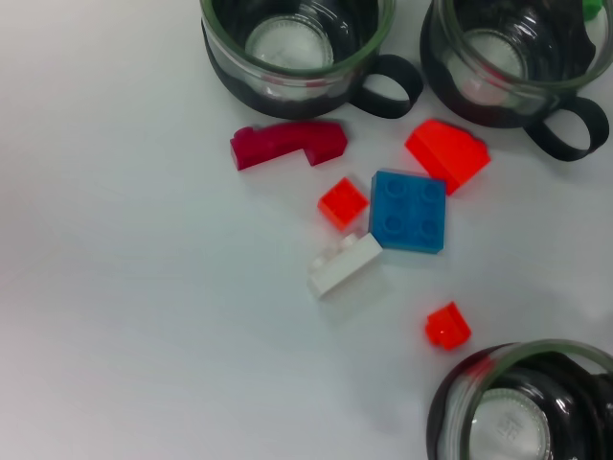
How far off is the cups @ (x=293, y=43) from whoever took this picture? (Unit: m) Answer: It's about 0.274 metres away.
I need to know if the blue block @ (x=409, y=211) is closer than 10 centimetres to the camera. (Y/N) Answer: N
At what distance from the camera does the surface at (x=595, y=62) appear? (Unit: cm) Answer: Looks like 23.8 centimetres.
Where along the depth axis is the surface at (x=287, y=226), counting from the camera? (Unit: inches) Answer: That's 9.9 inches.
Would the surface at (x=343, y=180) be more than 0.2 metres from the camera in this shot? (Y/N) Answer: Y
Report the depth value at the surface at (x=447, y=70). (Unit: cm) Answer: Its depth is about 24.5 centimetres.
